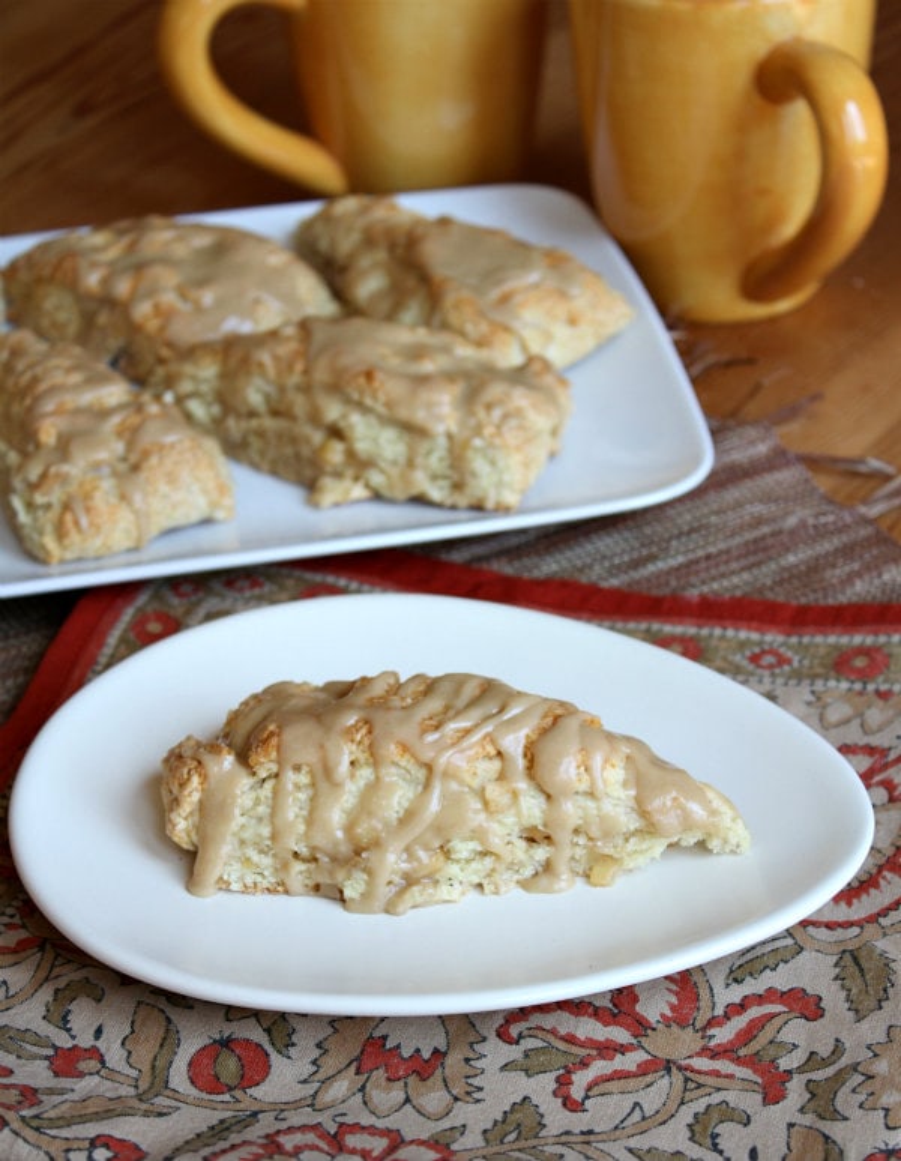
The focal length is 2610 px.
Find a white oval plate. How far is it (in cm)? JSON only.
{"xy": [455, 942], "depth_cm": 56.8}
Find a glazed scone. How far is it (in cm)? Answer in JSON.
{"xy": [427, 793], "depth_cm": 57.4}
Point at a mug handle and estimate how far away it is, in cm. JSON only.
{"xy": [838, 165], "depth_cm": 77.1}
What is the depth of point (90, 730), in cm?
62.5
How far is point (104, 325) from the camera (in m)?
0.80
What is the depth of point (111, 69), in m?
1.02
